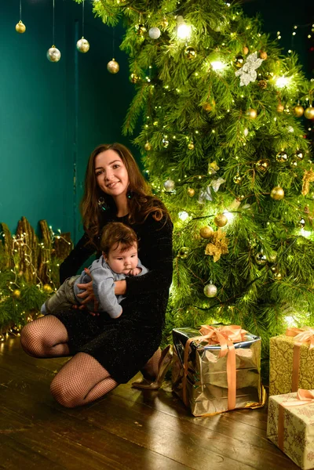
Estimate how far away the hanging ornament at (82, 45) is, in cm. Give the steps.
Edges: (82, 36), (82, 53)
Physical span ≈ 9.1 cm
Span in the image = 53 − 36 = 17 px
Focal length ≈ 480 px
Distance = focal length × physical span / span in the image = 480 × 9.1 / 17 = 256.9 cm
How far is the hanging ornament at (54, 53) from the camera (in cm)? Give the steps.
Edges: (53, 45), (53, 62)
Physical span ≈ 9.8 cm
Span in the image = 62 − 45 = 17 px
Distance = focal length × physical span / span in the image = 480 × 9.8 / 17 = 276.7 cm
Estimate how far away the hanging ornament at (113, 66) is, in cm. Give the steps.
Edges: (113, 58), (113, 74)
Physical span ≈ 9.3 cm
Span in the image = 74 − 58 = 16 px
Distance = focal length × physical span / span in the image = 480 × 9.3 / 16 = 279.0 cm
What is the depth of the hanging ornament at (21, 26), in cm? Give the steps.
Edges: (20, 20), (20, 33)
Physical span ≈ 7.5 cm
Span in the image = 33 − 20 = 13 px
Distance = focal length × physical span / span in the image = 480 × 7.5 / 13 = 276.9 cm
